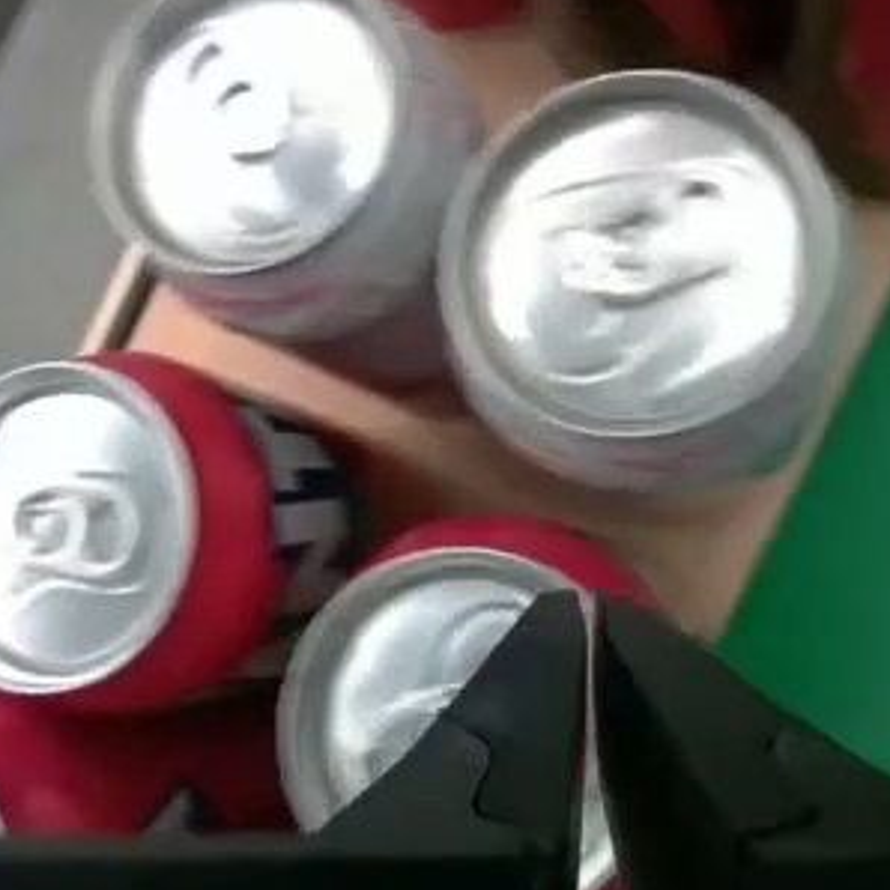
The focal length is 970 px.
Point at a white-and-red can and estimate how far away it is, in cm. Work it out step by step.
Pixel: (126, 506)
Edge pixels: (43, 695), (202, 377)
Apparent size = √((202 - 43)² + (695 - 377)²) = 356 px
Real size ≈ 5.6 cm
Distance = focal length · real size / apparent size = 970 · 5.6 / 356 = 15.3 cm
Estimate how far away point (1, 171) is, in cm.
140.5
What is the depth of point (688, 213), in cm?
13.5
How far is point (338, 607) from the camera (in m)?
0.141
